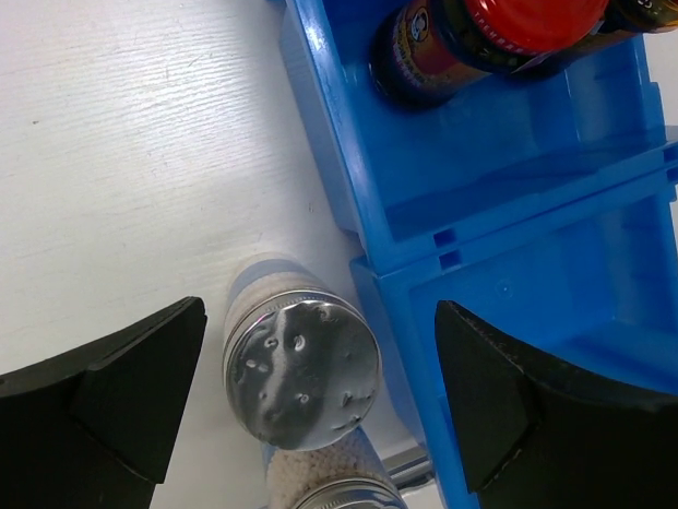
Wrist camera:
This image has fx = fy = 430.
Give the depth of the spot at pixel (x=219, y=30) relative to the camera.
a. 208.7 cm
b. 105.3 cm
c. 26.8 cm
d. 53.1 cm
c. 26.8 cm
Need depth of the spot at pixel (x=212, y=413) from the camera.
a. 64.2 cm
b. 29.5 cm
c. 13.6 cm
b. 29.5 cm
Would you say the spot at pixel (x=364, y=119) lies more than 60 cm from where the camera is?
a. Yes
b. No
b. No
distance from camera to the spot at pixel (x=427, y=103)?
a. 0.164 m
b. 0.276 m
b. 0.276 m
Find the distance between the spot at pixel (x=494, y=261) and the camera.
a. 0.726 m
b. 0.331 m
b. 0.331 m
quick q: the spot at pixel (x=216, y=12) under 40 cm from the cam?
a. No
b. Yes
b. Yes
